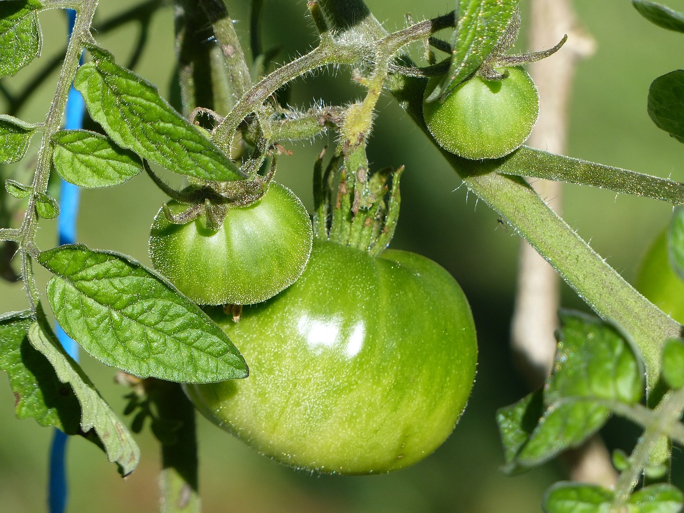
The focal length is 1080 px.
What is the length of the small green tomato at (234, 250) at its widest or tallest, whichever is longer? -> 3.3 centimeters
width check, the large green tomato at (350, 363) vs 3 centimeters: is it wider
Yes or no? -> Yes
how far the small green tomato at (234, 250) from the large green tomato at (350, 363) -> 4.1 centimeters
